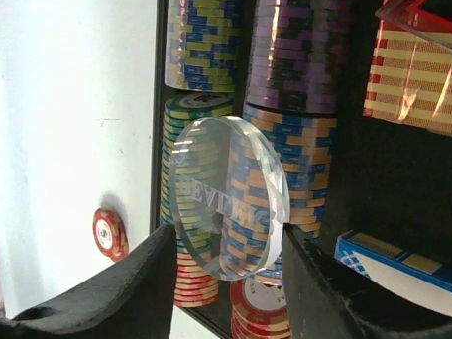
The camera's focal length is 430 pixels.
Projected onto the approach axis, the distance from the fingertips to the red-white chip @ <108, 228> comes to 11.8 centimetres.
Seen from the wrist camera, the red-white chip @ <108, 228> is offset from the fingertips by 10.3 centimetres to the left.
